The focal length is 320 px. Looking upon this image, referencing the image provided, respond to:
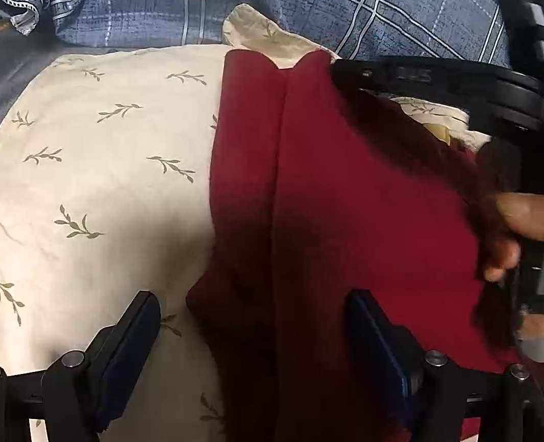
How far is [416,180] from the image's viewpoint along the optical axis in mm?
162

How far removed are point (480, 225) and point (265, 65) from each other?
6.01 inches

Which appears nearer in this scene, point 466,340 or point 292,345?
point 292,345

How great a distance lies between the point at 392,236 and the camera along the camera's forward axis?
5.17 inches

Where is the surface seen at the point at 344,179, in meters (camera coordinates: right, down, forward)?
(0.033, -0.019, 0.139)

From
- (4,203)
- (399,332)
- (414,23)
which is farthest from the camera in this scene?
(414,23)

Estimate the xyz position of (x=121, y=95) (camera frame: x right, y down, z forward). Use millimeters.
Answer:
(-90, -76, 164)

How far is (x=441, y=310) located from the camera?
0.13 meters

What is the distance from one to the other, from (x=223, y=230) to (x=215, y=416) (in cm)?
7.5

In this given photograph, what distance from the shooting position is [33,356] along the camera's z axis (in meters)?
0.09

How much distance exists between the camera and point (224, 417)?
4.09 inches

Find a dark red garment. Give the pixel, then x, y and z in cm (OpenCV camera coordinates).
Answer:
(331, 231), at (2.4, 0.4, 12.4)

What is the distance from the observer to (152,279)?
121 millimetres

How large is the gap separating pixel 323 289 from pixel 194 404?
0.07 metres

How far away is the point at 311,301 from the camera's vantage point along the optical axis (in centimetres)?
10.8

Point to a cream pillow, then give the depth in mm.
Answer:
[86,190], 128 mm

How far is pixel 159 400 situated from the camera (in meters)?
0.10

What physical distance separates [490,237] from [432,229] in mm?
37
